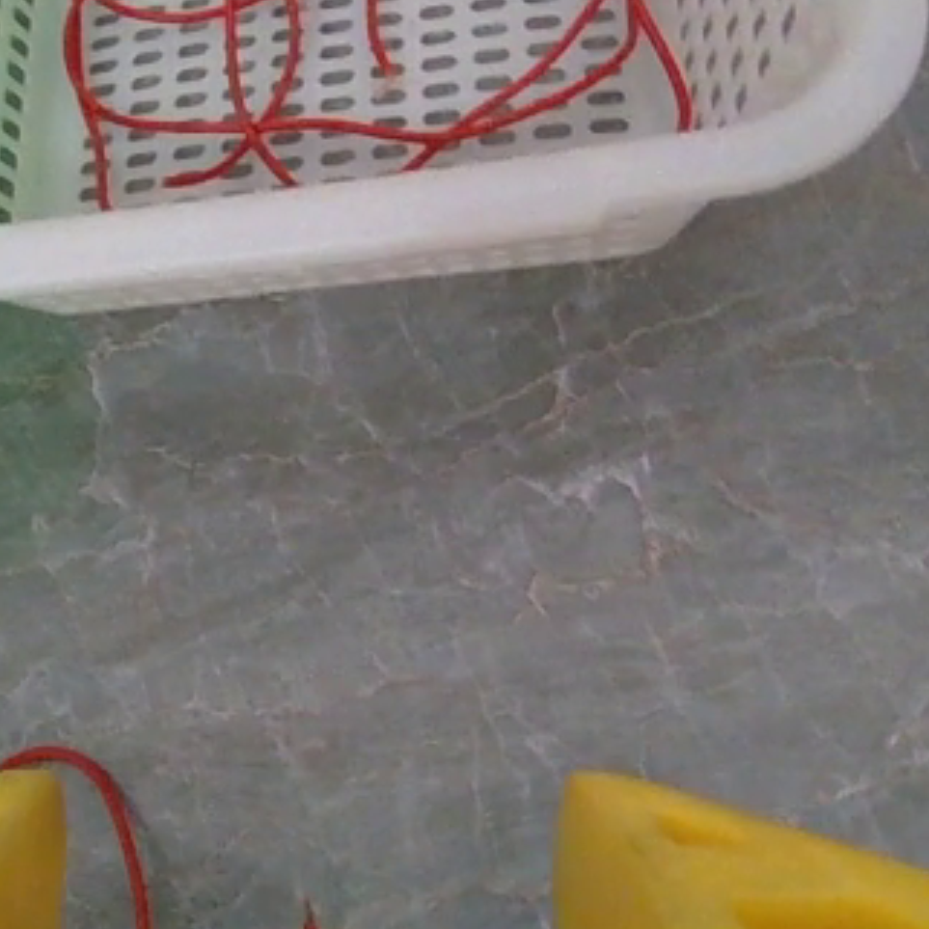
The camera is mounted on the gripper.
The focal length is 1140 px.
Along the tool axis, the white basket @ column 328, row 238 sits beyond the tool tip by 14.2 centimetres.
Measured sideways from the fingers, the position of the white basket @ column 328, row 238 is 0.3 centimetres right.
